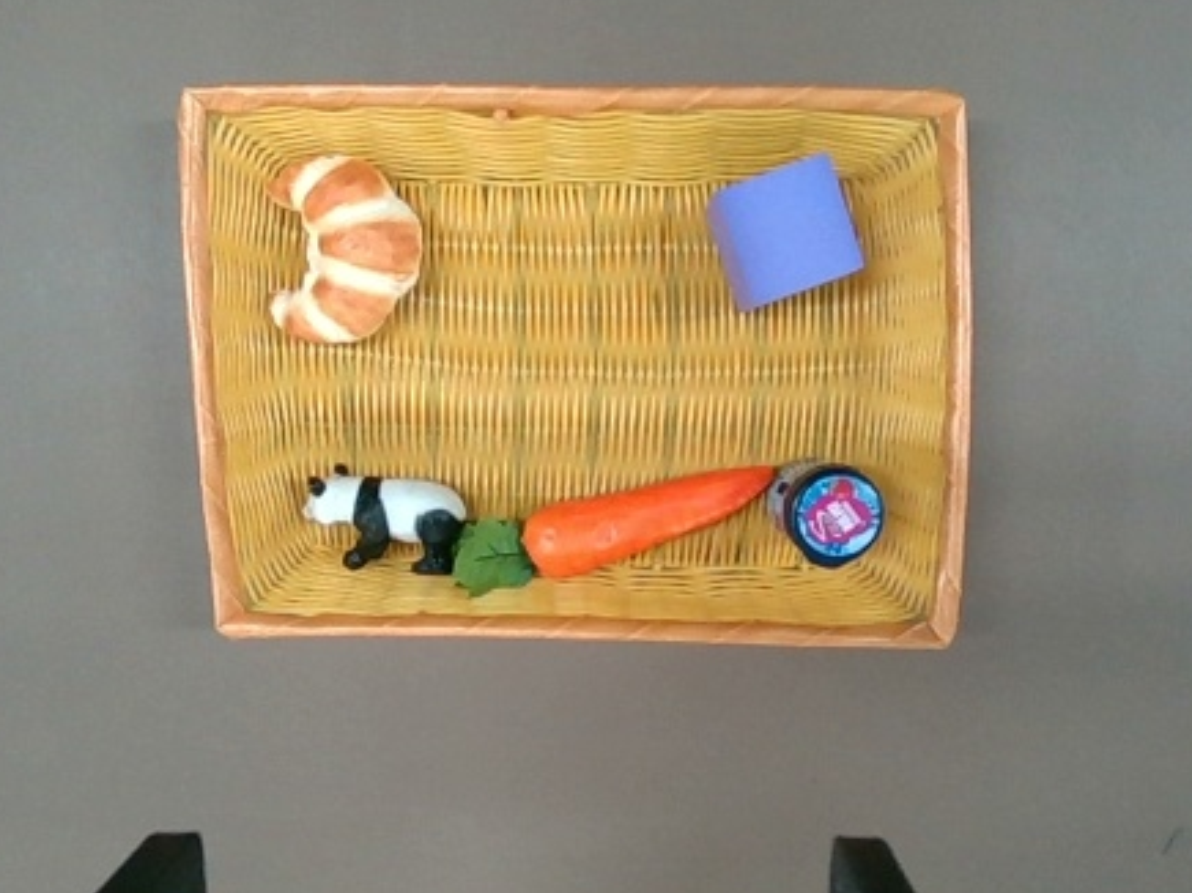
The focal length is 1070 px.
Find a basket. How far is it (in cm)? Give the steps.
Position in the image: (571, 351)
Opposite edges: (194, 363), (969, 367)
Size in the image = √((969 - 194)² + (367 - 363)²) = 775 px
Real size ≈ 39.7 cm
Distance from the camera = focal length × real size / size in the image = 1070 × 39.7 / 775 = 54.8 cm
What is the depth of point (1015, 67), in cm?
58.3
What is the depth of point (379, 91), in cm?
53.0
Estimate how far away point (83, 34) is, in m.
0.590
